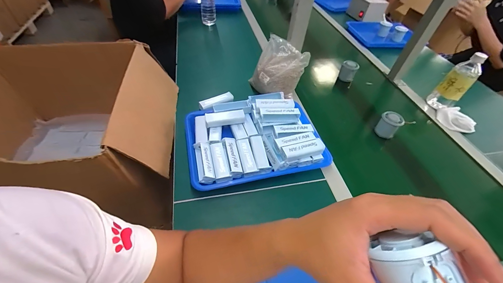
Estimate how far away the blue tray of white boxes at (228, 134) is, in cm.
57.1
